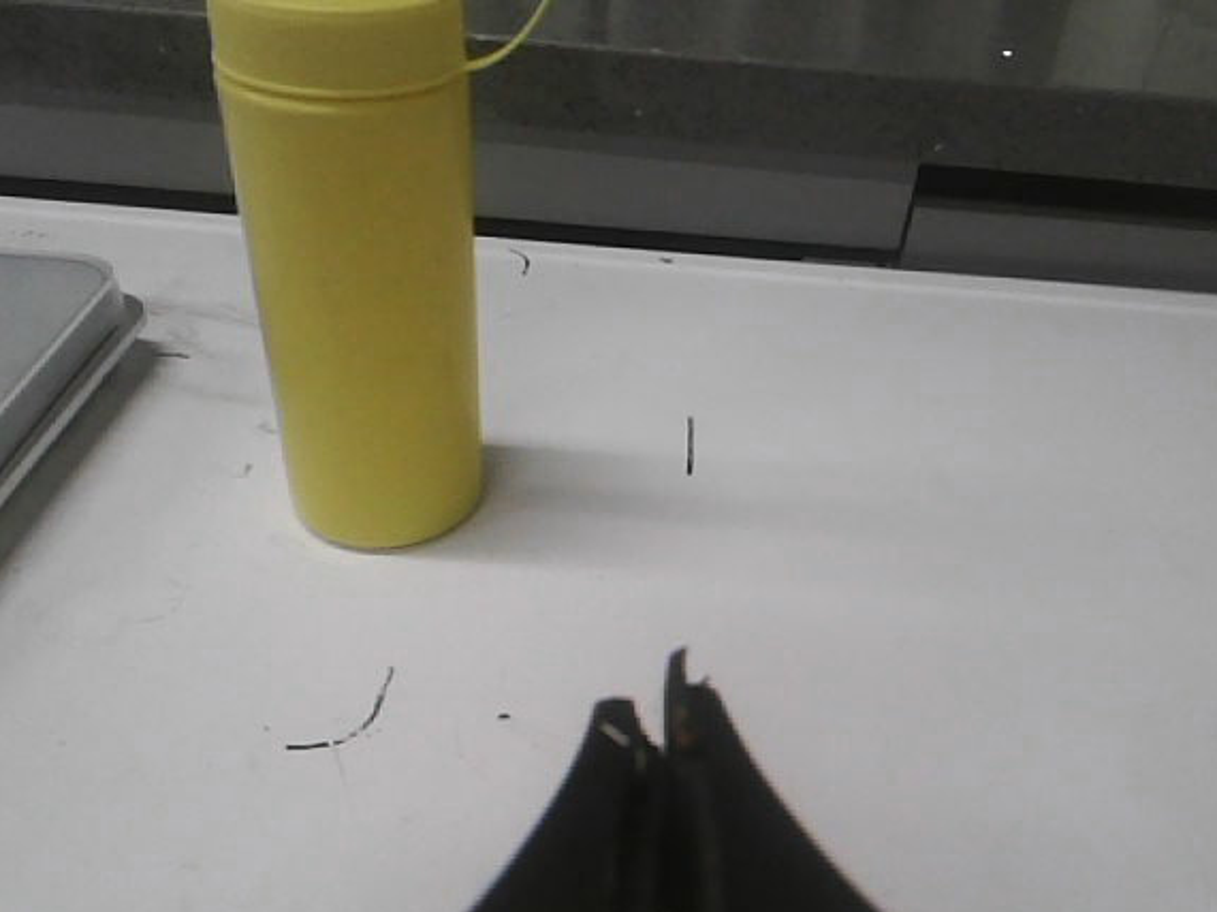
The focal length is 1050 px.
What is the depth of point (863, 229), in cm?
52.9
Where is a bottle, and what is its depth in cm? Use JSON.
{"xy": [344, 116], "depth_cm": 25.1}
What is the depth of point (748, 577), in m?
0.341
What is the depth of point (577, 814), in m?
0.086
